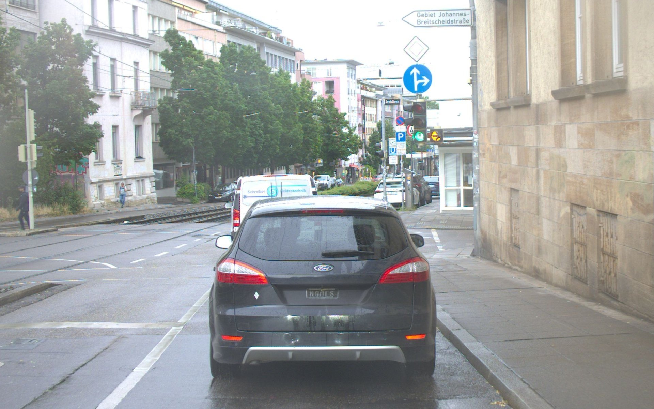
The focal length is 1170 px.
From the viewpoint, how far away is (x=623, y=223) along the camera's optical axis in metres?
12.9

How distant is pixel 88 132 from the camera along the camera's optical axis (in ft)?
215

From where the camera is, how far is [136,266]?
24663mm

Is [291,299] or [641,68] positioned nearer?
[291,299]

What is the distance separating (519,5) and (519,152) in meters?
2.38

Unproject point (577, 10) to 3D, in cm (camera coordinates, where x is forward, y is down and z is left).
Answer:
(1499, -242, -325)

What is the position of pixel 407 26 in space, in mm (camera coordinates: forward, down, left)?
(22844, -3385, -1623)

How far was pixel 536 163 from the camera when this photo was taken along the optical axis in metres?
17.8

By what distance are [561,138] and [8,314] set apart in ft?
24.9

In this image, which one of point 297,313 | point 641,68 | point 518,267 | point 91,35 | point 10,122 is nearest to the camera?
point 297,313

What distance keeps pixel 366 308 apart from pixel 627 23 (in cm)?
636

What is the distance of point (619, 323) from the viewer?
37.4 ft

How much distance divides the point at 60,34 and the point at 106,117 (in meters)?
10.8

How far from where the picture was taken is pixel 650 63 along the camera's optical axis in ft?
37.8

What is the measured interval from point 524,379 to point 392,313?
119 centimetres

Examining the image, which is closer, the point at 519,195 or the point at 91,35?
the point at 519,195

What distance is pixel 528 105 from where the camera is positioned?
17.9 meters

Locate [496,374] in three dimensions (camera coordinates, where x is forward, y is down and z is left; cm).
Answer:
(923, 137, -136)

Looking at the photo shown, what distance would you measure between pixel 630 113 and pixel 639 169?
660 mm

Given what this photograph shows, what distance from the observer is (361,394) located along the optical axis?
8.81m

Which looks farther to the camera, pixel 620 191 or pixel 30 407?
pixel 620 191

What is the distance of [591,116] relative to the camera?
14067 millimetres

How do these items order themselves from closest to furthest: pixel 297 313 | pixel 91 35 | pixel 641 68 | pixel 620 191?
pixel 297 313 < pixel 641 68 < pixel 620 191 < pixel 91 35
